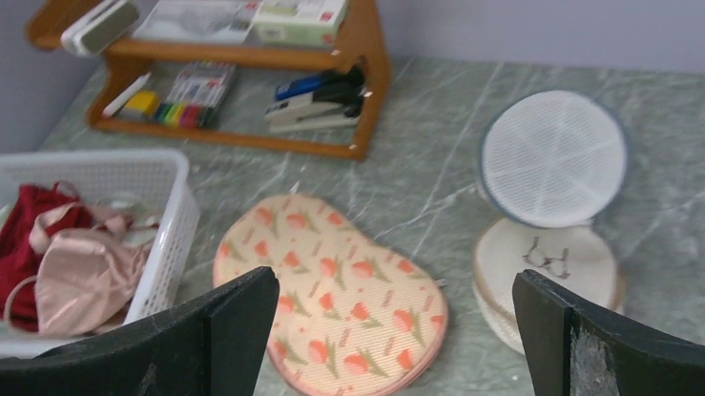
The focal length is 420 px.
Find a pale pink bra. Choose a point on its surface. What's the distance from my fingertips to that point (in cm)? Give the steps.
Where the fingertips would meet: pixel (394, 279), depth ≈ 14.9 cm
Pale pink bra: pixel (86, 279), depth ≈ 52.2 cm
Forward = object depth - fingertip depth = 52.2 - 14.9 = 37.3 cm
Right of the fingertips ≈ -40.7 cm
Down from the fingertips ≈ 4.8 cm
Straight-line distance = √(forward² + right² + down²) = √(37.3² + (-40.7)² + 4.8²) = 55.4 cm
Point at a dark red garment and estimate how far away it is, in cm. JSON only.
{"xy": [38, 199], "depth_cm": 57.6}
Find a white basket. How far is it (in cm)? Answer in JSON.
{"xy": [106, 172], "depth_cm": 57.0}
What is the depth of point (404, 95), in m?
0.678
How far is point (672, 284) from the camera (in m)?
0.492
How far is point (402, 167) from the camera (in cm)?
61.5
